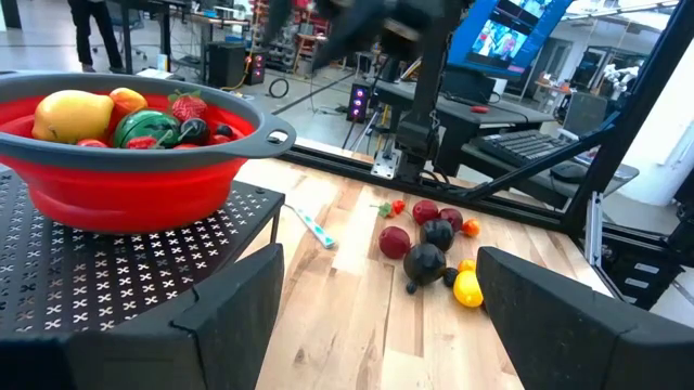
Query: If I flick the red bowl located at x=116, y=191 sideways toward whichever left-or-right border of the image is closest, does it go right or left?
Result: Left
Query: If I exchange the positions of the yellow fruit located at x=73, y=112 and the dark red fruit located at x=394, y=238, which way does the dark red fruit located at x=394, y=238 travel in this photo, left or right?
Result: Left
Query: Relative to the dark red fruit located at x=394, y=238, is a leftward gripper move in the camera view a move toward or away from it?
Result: Away from
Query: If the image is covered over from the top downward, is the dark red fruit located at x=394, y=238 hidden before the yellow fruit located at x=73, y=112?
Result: No
